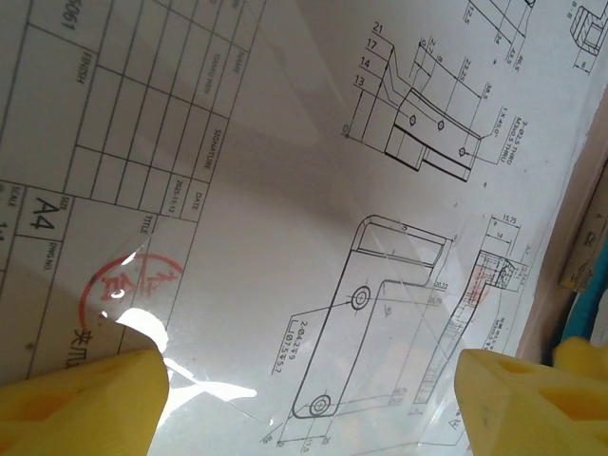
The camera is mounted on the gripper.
### What's the camera's distance to the point at (498, 427)? Answer in inches. Round it.
approx. 3 inches

### is the camera less than 4 inches away from the point at (451, 428)
nope

### What's the straight distance from the point at (152, 33) over to the point at (451, 428)? Answer in inches. Round it.
approx. 8 inches

